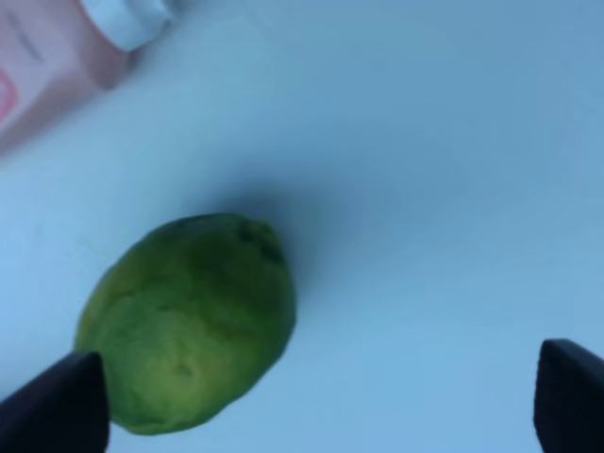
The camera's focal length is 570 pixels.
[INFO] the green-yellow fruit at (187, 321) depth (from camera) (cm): 15
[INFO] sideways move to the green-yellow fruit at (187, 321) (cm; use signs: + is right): -3
